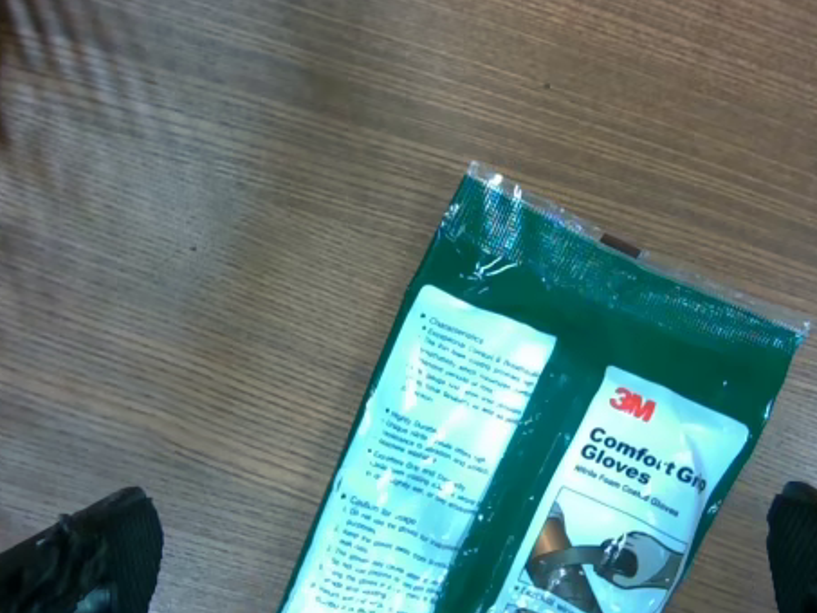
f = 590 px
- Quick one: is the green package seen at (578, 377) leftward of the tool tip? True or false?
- false
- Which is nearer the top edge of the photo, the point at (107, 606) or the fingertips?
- the fingertips
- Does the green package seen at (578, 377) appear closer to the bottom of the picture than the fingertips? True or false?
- false
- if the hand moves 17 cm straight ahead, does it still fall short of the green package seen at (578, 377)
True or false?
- false
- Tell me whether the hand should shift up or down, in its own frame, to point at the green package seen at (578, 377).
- down
